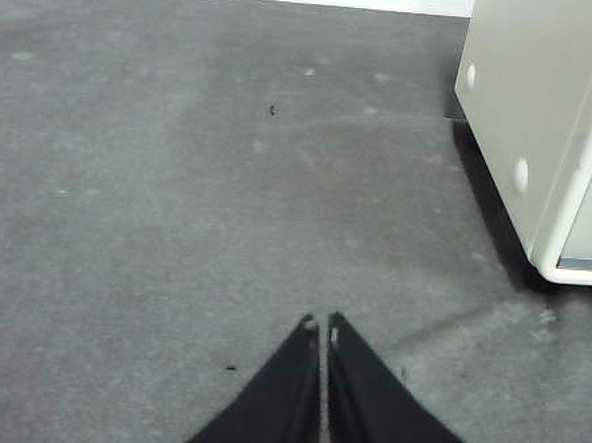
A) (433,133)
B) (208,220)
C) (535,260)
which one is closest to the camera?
(535,260)

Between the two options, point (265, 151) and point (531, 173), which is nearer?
point (531, 173)

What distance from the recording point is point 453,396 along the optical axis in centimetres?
25.2

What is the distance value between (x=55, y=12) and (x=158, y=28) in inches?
3.99

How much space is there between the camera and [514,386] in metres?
0.258

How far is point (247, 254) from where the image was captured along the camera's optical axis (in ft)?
1.034

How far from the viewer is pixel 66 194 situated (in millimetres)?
346

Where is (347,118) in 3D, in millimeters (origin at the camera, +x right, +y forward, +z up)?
(38, 445, 76)

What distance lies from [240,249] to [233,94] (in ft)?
0.611

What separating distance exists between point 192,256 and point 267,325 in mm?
60

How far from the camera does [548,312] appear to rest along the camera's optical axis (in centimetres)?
29.5

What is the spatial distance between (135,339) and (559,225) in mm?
188

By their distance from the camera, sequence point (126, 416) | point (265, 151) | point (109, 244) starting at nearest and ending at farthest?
point (126, 416) < point (109, 244) < point (265, 151)

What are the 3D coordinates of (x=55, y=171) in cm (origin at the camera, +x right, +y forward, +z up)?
(-14.0, 36.3, 2.9)

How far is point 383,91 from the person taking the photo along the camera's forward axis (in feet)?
1.607

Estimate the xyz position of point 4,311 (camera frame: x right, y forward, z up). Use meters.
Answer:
(-0.126, 0.275, -0.039)

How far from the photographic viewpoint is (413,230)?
0.340 meters

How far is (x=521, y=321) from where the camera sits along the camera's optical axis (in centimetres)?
28.9

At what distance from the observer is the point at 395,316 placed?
0.286 m

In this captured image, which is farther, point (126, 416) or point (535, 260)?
point (535, 260)

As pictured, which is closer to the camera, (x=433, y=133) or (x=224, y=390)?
(x=224, y=390)

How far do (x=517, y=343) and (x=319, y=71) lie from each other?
0.311 m

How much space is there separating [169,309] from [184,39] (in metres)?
0.340
